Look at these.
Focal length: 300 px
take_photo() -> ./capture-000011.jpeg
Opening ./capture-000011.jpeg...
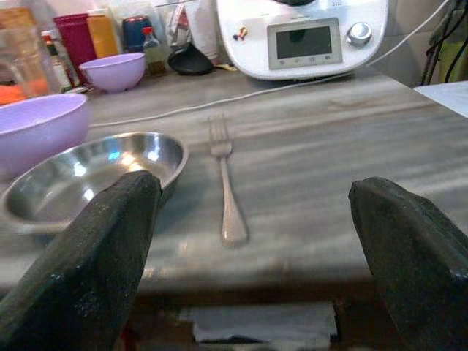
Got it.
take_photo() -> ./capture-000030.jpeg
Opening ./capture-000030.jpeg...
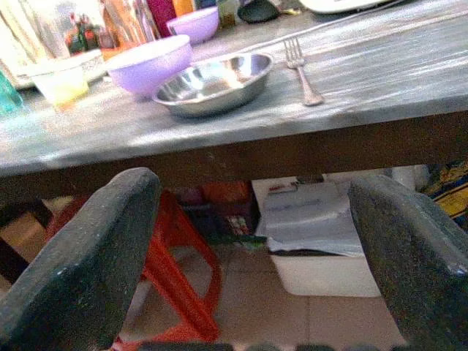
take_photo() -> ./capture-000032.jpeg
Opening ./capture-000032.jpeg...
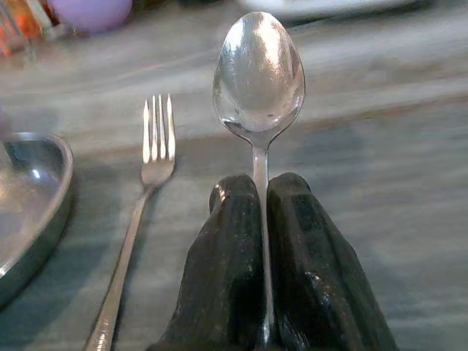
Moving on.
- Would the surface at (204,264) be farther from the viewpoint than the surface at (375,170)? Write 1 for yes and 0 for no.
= 0
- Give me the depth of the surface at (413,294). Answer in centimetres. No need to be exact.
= 9
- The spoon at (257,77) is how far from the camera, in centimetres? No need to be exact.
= 12
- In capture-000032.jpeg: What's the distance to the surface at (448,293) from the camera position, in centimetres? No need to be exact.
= 9
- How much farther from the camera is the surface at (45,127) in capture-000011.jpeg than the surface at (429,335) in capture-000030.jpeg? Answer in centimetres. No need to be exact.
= 23
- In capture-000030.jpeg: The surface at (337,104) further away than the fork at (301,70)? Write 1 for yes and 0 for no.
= 0
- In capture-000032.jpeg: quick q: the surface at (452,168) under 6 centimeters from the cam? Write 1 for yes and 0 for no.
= 0
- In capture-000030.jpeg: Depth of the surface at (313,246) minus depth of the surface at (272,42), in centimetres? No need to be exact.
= 19
